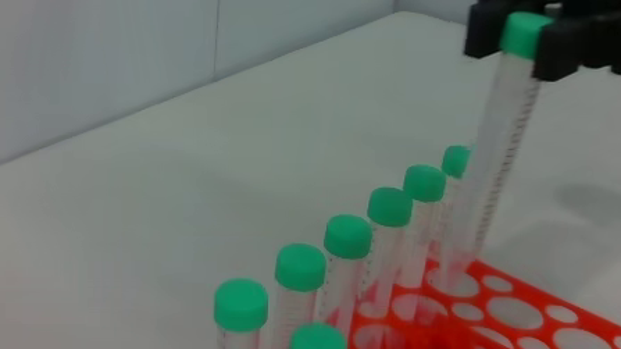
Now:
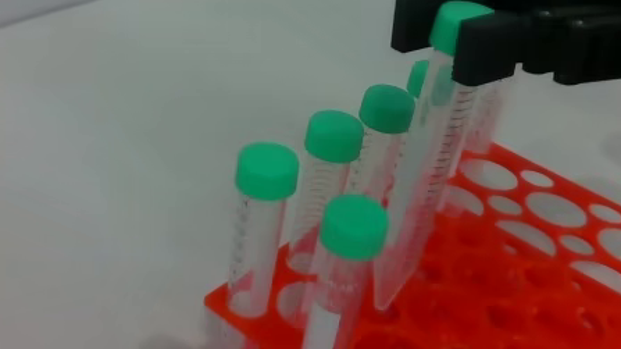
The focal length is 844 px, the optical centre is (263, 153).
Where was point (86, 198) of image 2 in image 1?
[87, 323]
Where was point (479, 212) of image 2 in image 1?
[446, 318]
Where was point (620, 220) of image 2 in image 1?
[574, 319]
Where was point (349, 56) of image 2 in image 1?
[328, 167]
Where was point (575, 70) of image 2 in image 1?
moved
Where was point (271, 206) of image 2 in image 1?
[247, 335]
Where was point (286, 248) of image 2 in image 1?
out of view
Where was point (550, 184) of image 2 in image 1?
[510, 288]
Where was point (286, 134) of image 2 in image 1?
[271, 248]
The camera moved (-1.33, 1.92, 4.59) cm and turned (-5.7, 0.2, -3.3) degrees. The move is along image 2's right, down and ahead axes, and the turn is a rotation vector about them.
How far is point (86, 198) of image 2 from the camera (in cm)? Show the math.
Match in image 1: (87, 323)
Lens distortion: small
With the camera's turn undone = (87, 323) rotated by (5.7, -0.2, 3.3) degrees = (79, 227)
Shift in y = 227 − 198 = 29 px
Pixels from centre = 227 − 153 = 74 px
Depth = (focal length × move down − pixels from centre × move ahead) ÷ shift = (844 × 1.92 − 74 × 4.59) ÷ 29 = (1620.48 − 339.66) ÷ 29 = 1280.82 ÷ 29 = 44.2 cm
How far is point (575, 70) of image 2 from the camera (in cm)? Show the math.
Match in image 1: it moved, so can't triangulate
Depth by eye ≈ 25.8 cm
